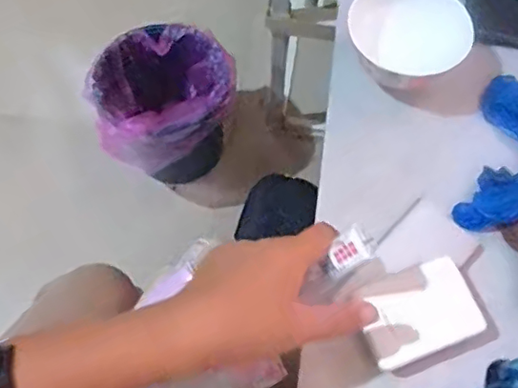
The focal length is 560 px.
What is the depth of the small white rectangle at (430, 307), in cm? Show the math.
Edges: (363, 334), (469, 288)
Actual size ≈ 9.4 cm
Size in the image = √((469 - 363)² + (334 - 288)²) = 116 px
Distance from the camera = focal length · actual size / size in the image = 560 · 9.4 / 116 = 45.4 cm
